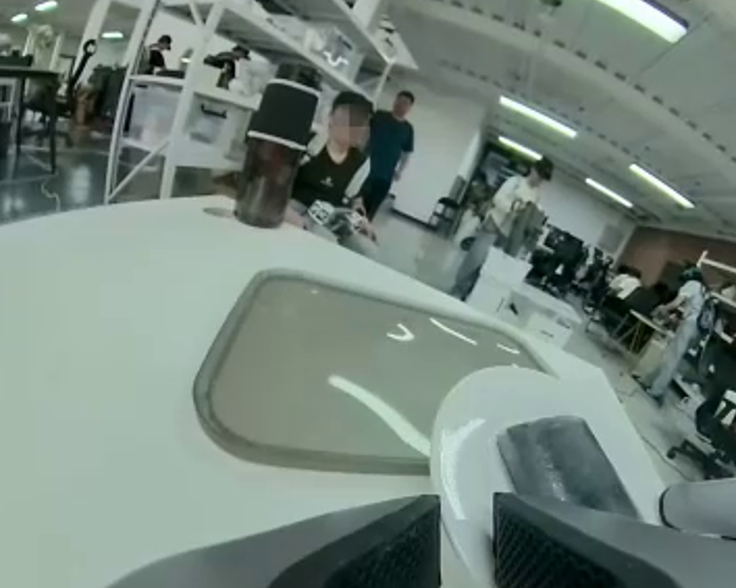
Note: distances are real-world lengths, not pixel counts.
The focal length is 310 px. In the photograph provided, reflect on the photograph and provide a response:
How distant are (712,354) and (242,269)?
2947mm

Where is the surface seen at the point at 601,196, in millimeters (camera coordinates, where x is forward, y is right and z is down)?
(3955, 3477, -1670)

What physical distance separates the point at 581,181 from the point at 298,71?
203.35 inches

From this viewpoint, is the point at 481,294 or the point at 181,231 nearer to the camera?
the point at 181,231

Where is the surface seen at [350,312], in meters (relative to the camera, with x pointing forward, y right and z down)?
(0.347, -0.019, 0.020)

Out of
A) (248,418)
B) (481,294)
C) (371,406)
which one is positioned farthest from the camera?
(481,294)

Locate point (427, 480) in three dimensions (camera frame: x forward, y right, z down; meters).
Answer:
(0.175, 0.032, 0.117)

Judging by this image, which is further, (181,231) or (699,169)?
(699,169)

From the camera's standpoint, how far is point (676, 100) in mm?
1995

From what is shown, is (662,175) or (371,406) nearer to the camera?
(371,406)

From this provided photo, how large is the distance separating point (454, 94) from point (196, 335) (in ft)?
19.75

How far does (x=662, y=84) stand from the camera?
196.3 cm

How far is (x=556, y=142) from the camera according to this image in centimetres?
420.5

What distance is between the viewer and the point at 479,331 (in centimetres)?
40.8

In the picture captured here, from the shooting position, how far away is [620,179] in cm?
375.1

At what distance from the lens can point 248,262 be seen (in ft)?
1.30

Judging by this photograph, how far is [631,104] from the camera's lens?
2.40m

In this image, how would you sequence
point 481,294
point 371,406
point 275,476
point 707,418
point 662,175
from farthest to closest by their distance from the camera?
point 662,175 → point 481,294 → point 707,418 → point 371,406 → point 275,476

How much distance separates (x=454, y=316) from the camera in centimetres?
42.6

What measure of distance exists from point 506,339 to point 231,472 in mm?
378

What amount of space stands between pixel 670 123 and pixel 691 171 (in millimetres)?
1187

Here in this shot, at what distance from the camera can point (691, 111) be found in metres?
1.94

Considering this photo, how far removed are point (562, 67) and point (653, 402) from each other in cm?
370.9
